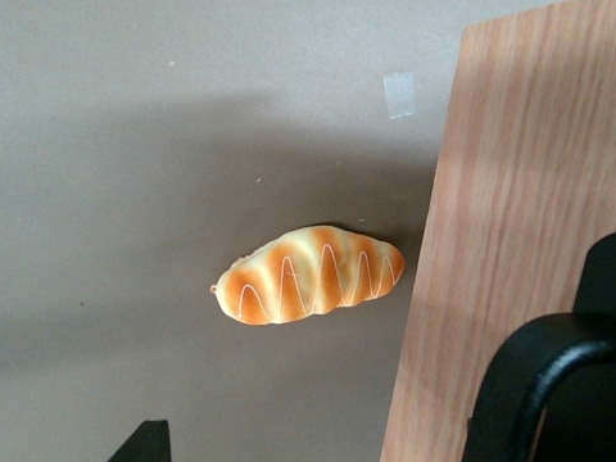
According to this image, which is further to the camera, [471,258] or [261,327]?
[261,327]

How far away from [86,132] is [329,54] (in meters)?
0.16

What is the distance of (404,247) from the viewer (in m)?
0.39

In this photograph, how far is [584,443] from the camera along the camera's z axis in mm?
110

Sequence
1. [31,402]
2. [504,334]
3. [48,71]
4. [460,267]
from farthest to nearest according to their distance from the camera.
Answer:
[31,402] → [48,71] → [460,267] → [504,334]

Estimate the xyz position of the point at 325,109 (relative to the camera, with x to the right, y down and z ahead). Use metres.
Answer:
(0.013, -0.084, 0.350)

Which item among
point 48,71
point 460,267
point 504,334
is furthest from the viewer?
point 48,71

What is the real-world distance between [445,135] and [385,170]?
0.612 ft

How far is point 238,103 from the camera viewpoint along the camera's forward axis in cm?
33.3

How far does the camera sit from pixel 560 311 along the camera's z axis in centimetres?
12.6

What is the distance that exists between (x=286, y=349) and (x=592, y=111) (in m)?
0.30

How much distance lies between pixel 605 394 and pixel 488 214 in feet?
0.22

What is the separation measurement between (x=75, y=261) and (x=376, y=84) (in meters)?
0.23

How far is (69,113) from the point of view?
1.016ft

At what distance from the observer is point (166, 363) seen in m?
0.36

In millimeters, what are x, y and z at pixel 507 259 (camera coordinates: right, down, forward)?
(61, 9, 147)

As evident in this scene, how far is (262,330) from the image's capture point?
37.2cm

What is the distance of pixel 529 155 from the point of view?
0.470 ft

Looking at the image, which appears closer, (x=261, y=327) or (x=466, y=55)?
(x=466, y=55)

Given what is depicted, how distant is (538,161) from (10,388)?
1.134 feet

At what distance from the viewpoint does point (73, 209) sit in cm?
32.1

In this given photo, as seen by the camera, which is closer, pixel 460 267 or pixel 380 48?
pixel 460 267

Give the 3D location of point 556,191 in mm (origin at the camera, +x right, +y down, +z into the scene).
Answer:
(68, -11, 132)
